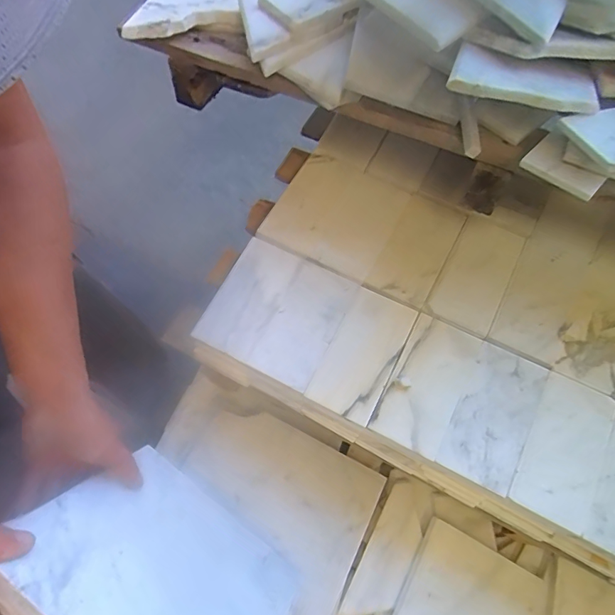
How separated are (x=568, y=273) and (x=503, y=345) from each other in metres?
0.132

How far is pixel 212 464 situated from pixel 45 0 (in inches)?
19.52

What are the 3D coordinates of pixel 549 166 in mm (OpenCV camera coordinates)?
(221, -129, 424)

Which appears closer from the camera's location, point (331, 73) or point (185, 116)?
point (331, 73)

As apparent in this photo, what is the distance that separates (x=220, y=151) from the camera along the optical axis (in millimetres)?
1835

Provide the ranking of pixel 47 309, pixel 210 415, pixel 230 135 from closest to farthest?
1. pixel 47 309
2. pixel 210 415
3. pixel 230 135

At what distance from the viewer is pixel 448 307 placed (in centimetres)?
53.6

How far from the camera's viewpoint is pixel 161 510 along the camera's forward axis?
0.470 meters

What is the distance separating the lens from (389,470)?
1.957ft

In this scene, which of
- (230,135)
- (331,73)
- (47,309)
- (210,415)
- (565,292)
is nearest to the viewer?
(47,309)

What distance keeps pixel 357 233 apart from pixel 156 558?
1.418 feet

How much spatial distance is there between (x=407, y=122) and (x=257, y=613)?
1.722 ft

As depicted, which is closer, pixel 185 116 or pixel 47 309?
pixel 47 309

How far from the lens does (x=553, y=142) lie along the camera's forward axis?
1.463 feet

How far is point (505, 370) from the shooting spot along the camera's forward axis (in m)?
0.507

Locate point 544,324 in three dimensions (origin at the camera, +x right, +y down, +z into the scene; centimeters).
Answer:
(27.4, 2.0, 53.0)

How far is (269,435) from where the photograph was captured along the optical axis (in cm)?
60.3

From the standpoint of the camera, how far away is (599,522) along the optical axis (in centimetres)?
44.9

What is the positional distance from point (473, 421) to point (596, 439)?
124 mm

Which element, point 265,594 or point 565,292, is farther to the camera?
point 565,292

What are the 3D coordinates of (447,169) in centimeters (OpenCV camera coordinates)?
(16.7, -16.4, 54.7)

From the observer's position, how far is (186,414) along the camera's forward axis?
0.617 metres

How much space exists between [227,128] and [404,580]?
1739 millimetres
